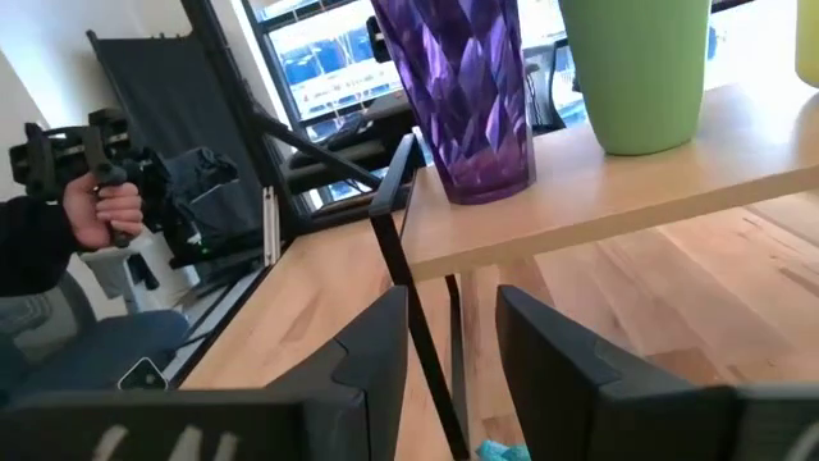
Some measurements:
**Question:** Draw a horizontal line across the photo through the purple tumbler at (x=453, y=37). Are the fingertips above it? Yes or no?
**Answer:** No.

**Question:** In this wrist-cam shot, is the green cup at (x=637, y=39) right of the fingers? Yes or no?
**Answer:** yes

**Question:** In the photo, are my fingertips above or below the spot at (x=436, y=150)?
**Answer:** The fingertips appear below the spot at (x=436, y=150) in the photo.

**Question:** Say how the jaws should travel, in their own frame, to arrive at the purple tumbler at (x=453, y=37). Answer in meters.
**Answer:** It's 0.008 m to the right, 0.075 m up and 0.149 m forward.

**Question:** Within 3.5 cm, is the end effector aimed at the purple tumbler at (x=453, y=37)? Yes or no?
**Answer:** no

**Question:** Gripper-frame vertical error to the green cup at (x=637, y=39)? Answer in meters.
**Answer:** The TCP, moving up or down in the end effector's frame to center on the green cup at (x=637, y=39), needs to go 0.075 m up.

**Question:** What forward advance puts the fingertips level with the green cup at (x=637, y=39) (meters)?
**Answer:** I'd say 0.149 m.

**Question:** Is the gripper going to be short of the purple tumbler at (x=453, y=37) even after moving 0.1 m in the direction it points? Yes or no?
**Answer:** yes

